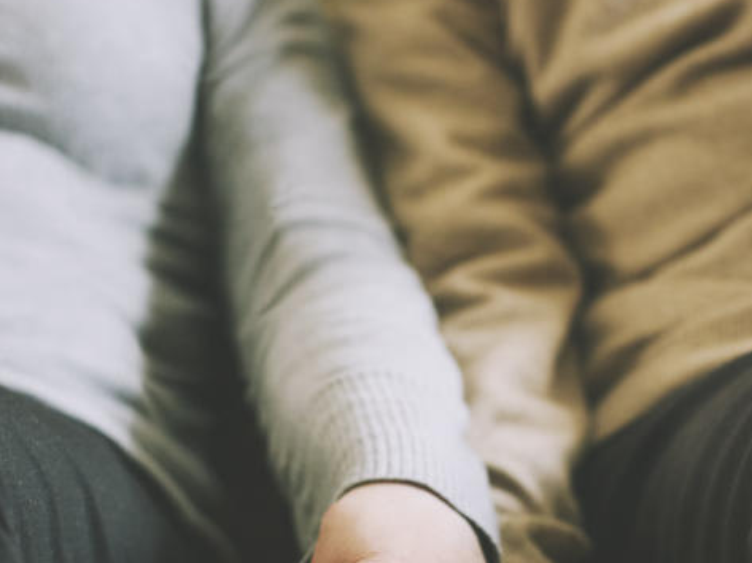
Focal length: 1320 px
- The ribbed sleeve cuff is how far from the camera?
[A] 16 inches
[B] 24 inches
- B
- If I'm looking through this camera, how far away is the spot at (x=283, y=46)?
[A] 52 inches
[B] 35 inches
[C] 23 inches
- B
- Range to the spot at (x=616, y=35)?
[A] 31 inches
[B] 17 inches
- A
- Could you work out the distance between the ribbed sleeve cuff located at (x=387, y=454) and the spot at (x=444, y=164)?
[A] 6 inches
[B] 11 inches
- B
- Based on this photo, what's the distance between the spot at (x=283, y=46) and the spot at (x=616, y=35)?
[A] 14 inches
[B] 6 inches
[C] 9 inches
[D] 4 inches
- C
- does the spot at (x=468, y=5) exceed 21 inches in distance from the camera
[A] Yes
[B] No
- A
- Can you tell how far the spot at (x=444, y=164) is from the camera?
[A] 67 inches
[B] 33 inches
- B
